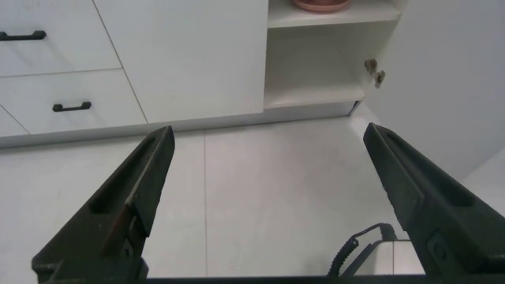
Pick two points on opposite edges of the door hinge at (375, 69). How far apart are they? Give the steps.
Actual size ~ 8.9 cm
Edges: (369, 59), (382, 82)
Apparent size = sqrt((382 - 369)**2 + (82 - 59)**2) = 26 px
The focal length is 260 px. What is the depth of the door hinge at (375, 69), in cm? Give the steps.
Distance from the camera = focal length * actual size / apparent size = 260 * 8.9 / 26 = 89.0 cm
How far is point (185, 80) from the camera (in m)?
0.733
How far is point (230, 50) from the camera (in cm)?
68.3
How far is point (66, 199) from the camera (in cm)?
79.8
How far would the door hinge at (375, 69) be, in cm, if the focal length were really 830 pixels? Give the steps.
Distance from the camera = focal length * actual size / apparent size = 830 * 8.9 / 26 = 284.1 cm
